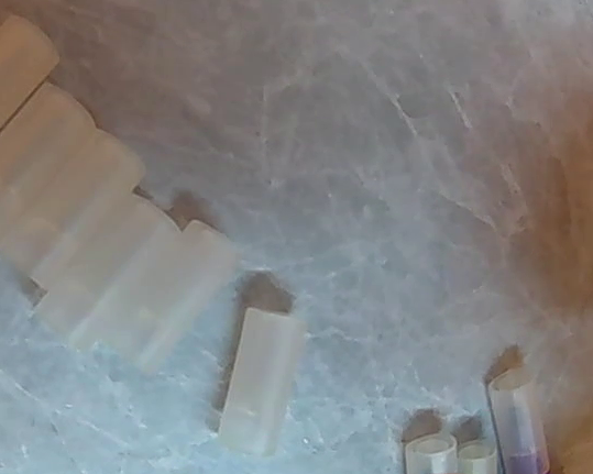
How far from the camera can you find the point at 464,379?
0.727 ft

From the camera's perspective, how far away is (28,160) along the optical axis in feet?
0.497

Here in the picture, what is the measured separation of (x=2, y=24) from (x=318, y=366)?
118mm

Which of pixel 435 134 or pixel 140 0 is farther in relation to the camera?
pixel 435 134

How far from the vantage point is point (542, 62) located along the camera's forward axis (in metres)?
0.230

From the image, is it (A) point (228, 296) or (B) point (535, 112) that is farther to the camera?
(B) point (535, 112)

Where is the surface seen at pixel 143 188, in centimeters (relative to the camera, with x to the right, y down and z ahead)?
(-3.6, -1.1, 17.4)

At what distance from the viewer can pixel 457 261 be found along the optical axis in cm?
21.7

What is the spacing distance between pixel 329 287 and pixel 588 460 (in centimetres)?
13.9

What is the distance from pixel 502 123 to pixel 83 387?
0.473 ft

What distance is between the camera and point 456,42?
0.699ft

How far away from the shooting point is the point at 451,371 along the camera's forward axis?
219 mm

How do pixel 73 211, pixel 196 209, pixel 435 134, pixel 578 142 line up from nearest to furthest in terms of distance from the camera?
pixel 73 211
pixel 196 209
pixel 435 134
pixel 578 142

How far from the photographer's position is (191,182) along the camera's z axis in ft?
0.586

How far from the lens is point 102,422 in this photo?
0.566 feet

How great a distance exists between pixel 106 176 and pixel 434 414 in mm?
123

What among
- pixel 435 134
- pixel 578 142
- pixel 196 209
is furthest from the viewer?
pixel 578 142

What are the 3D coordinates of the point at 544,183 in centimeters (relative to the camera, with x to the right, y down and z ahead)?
(8.2, -1.5, 23.2)

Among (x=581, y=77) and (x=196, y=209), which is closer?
(x=196, y=209)

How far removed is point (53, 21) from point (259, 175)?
0.063 m

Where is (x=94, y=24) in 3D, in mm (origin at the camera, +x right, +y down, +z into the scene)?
(-47, -50, 165)

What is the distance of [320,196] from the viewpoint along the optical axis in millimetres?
195

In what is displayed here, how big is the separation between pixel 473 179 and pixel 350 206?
0.145 ft
